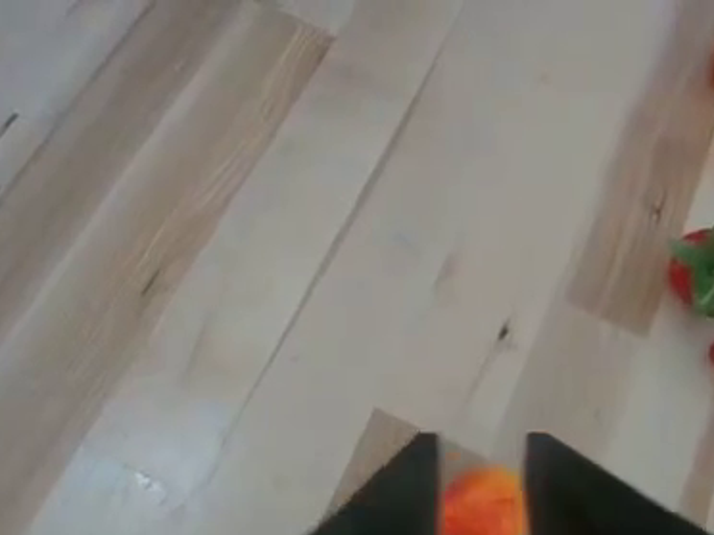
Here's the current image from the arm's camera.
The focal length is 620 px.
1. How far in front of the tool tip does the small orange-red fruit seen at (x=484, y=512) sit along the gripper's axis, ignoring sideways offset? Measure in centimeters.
Approximately 7.6 cm.
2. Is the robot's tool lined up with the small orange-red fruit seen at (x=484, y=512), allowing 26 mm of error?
no
